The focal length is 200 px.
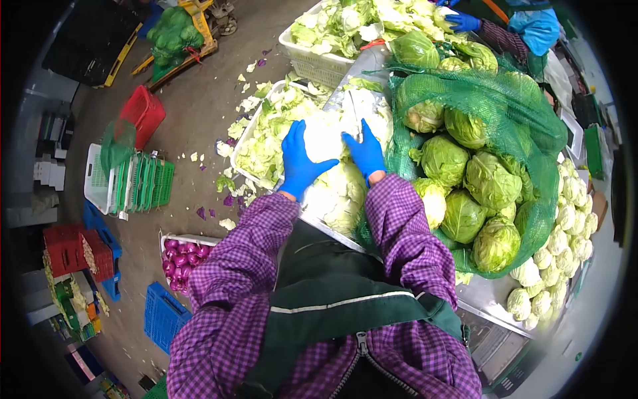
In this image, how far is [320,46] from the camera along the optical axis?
0.647 meters

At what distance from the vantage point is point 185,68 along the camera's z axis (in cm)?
133.2

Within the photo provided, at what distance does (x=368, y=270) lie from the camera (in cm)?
38.6

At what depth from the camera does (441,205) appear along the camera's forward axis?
0.422 meters

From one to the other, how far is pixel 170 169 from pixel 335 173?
1502 mm

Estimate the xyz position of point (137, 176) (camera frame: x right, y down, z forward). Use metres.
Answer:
(-1.202, -0.137, 0.975)

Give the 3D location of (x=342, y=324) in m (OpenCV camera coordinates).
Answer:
(0.028, 0.134, 0.183)

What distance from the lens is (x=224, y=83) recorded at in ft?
4.505

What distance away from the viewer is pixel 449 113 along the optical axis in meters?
0.362

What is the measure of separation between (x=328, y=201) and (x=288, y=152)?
0.587 ft

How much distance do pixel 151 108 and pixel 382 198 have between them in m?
1.801

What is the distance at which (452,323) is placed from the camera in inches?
6.76

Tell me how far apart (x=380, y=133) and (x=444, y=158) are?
0.651ft

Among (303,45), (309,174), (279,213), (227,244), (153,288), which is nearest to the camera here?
(227,244)

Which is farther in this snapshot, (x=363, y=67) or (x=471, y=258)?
(x=363, y=67)

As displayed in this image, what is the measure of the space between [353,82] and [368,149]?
0.285 m

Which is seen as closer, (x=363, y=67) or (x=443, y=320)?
(x=443, y=320)

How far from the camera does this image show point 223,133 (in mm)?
1368

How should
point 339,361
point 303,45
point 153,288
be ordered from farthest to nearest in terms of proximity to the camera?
point 153,288
point 303,45
point 339,361

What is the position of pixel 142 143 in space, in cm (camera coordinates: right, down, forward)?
(-168.9, -52.1, 138.7)

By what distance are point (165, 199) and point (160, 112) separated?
75.6 centimetres

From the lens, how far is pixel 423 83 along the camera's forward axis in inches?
15.59
